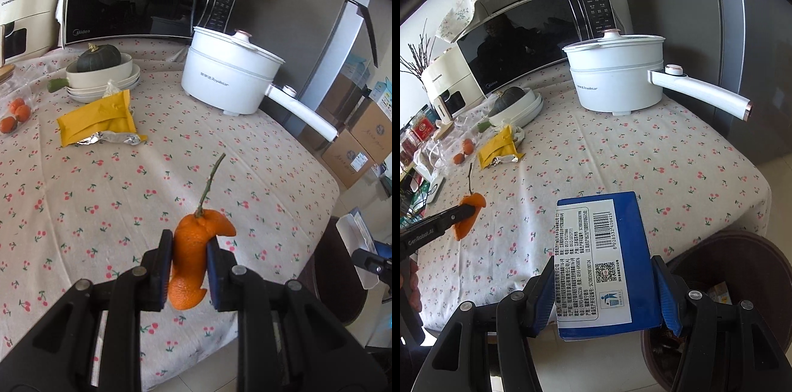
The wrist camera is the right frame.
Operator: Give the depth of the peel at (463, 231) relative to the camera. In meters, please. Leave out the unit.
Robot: 0.195
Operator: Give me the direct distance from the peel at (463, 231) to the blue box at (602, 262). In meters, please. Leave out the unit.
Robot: 0.204
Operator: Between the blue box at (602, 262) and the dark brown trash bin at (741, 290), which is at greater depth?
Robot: dark brown trash bin
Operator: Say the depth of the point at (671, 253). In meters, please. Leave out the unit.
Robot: 0.194
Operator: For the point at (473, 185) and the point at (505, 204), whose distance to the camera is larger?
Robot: point at (473, 185)
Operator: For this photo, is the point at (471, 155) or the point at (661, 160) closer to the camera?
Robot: point at (661, 160)
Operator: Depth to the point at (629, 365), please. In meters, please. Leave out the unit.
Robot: 0.330
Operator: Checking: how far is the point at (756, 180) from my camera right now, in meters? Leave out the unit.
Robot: 0.220
